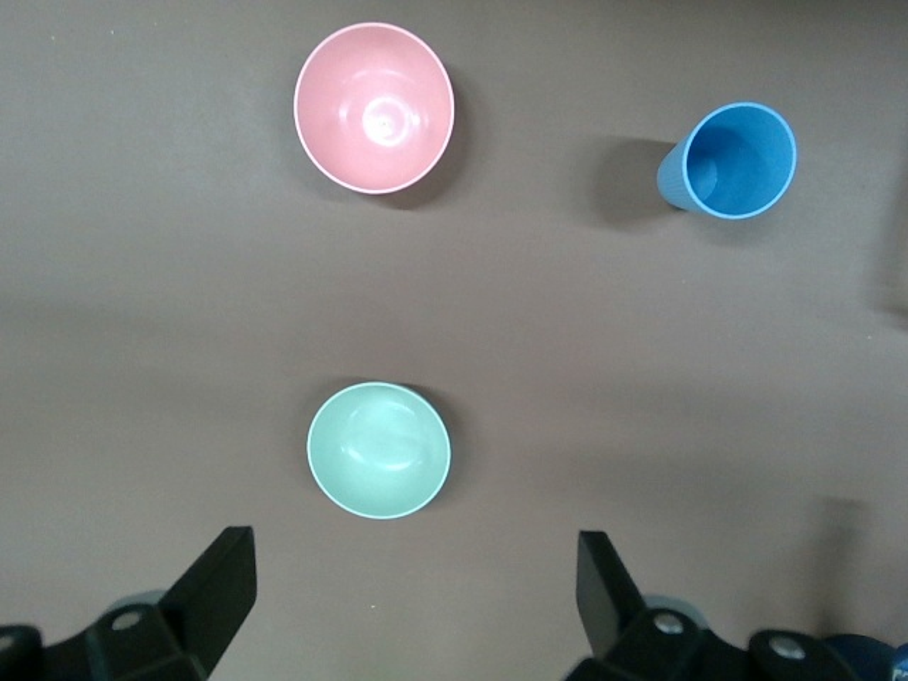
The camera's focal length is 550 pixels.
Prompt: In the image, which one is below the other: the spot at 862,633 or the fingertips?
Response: the spot at 862,633

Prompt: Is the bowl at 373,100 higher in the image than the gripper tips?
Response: yes

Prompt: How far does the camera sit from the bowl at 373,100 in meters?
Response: approximately 0.498 meters

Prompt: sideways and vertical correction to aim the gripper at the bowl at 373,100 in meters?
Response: left 0.062 meters, up 0.240 meters

